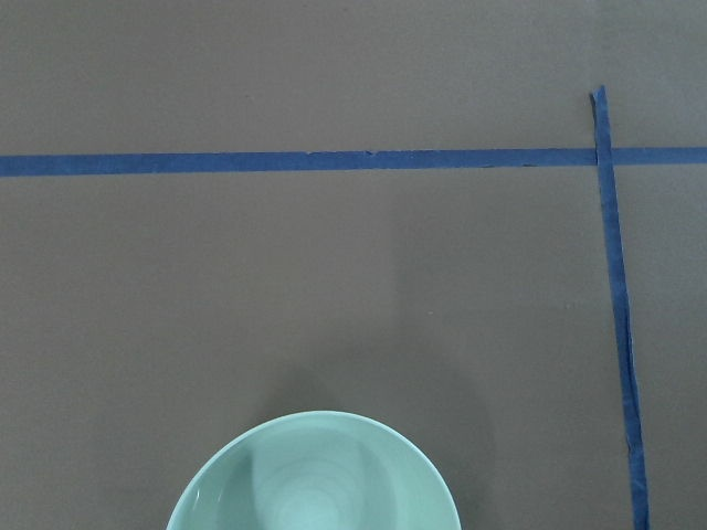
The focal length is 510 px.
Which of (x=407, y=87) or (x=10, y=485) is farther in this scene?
(x=407, y=87)

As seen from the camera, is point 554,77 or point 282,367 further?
point 554,77

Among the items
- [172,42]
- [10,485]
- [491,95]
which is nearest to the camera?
[10,485]

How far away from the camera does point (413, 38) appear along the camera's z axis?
27.2 cm

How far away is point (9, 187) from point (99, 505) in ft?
0.49

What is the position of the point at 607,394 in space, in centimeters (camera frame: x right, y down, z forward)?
(13.5, 6.8, 27.3)

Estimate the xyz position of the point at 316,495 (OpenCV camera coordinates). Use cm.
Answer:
(-1.8, 10.7, 24.1)

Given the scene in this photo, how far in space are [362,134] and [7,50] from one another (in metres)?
0.17

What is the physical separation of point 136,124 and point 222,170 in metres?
0.04

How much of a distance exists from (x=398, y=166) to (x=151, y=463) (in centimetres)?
18.5

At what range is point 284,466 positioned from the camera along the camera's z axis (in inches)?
9.39

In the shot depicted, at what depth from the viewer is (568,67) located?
28.6 cm

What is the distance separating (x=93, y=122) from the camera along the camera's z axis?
241 mm

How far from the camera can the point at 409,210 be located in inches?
10.38

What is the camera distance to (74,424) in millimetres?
229

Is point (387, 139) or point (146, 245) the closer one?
point (146, 245)

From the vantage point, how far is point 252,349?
245mm

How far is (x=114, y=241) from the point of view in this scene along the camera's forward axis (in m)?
0.24

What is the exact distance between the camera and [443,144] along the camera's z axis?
0.885 ft

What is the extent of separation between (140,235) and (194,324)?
48mm

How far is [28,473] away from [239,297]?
118 mm

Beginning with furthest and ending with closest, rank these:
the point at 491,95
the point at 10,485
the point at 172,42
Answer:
the point at 491,95 → the point at 172,42 → the point at 10,485

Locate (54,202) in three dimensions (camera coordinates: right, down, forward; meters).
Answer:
(-0.137, -0.030, 0.235)
